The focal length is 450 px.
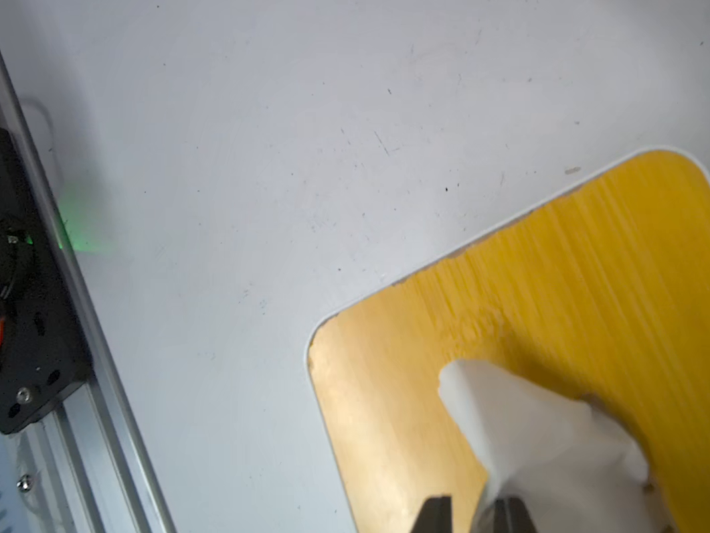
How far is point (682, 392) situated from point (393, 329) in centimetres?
8.0

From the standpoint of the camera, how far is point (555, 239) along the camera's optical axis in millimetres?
116

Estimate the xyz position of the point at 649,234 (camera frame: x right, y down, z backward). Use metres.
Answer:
(0.077, -0.008, -0.104)

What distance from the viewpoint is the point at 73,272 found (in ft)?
1.157

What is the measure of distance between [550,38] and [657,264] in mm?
160

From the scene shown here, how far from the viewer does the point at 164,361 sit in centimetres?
30.7

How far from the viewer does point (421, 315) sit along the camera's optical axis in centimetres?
13.2

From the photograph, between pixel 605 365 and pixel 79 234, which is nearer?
pixel 605 365

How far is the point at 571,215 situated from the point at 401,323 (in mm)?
57

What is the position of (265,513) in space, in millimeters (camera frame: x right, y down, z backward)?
(-44, 123, -262)

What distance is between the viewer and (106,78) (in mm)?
364

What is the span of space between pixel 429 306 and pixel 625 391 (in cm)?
5.8

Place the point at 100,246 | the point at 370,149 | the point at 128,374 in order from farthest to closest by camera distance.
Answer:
the point at 100,246
the point at 128,374
the point at 370,149

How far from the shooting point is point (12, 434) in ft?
1.146

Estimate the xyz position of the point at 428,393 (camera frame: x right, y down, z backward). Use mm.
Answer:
(22, 34, -129)

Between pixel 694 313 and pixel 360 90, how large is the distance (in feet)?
0.703

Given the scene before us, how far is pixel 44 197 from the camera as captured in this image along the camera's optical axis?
375 millimetres

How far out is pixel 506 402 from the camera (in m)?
0.097

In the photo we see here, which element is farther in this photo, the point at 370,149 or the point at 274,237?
the point at 274,237

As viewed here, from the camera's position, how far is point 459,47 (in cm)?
24.0

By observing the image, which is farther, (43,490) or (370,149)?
(43,490)

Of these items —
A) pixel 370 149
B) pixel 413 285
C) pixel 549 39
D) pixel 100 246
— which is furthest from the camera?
pixel 100 246

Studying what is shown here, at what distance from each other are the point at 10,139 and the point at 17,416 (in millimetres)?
185
